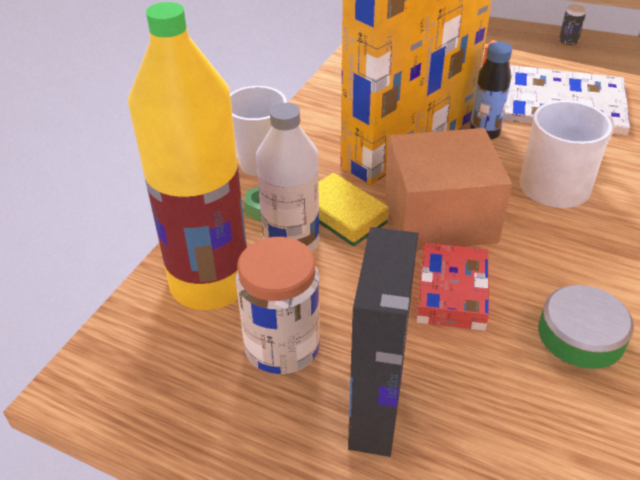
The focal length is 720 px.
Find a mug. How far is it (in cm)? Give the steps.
Location: (564, 161)
Edges: (546, 205), (580, 103)
Apparent size = sqrt((580 - 546)^2 + (205 - 103)^2) = 108 px
Actual size: about 12.8 cm
Depth = focal length * actual size / apparent size = 720 * 12.8 / 108 = 85.3 cm
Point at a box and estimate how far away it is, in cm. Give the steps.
Location: (454, 286)
Edges: (420, 283), (488, 290)
Apparent size = sqrt((488 - 420)^2 + (290 - 283)^2) = 68 px
Actual size: about 6.9 cm
Depth = focal length * actual size / apparent size = 720 * 6.9 / 68 = 73.1 cm
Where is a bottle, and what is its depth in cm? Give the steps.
Location: (189, 162)
Edges: (141, 160), (235, 150)
Apparent size = sqrt((235 - 141)^2 + (160 - 150)^2) = 95 px
Actual size: about 8.3 cm
Depth = focal length * actual size / apparent size = 720 * 8.3 / 95 = 62.9 cm
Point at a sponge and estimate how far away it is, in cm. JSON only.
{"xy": [349, 210], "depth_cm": 82.7}
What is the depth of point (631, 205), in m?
0.869
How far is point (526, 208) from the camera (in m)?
0.867
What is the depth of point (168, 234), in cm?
69.0
